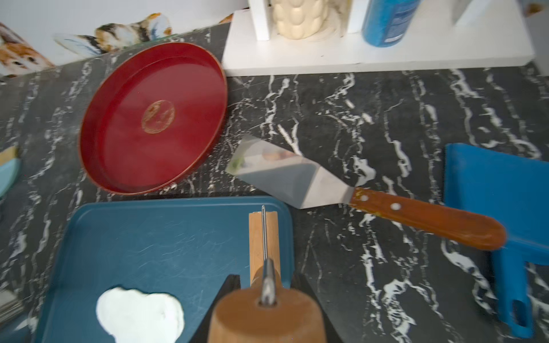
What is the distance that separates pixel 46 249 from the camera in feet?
1.124

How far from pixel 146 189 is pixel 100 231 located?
10.3 cm

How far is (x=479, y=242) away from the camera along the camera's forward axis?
0.475 ft

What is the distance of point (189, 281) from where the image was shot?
0.268 meters

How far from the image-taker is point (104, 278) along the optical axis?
0.977 ft

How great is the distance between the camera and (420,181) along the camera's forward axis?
0.833 ft

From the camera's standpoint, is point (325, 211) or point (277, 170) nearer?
point (325, 211)

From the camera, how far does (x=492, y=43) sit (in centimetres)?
27.6

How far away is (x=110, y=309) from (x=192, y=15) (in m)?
0.553

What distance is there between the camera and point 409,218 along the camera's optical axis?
0.588ft

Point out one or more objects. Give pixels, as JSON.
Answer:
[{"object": "wooden roller", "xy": [264, 244]}]

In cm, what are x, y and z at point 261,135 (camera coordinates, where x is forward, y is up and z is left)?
(32.2, 6.0, 0.8)

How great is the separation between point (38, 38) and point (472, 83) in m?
0.902

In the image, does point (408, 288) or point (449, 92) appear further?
point (449, 92)

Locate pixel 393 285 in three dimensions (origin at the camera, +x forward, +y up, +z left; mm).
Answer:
(227, -124, -151)

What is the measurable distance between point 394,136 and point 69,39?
749 millimetres

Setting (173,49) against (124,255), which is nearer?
(124,255)

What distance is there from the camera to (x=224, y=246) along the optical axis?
27.4 cm
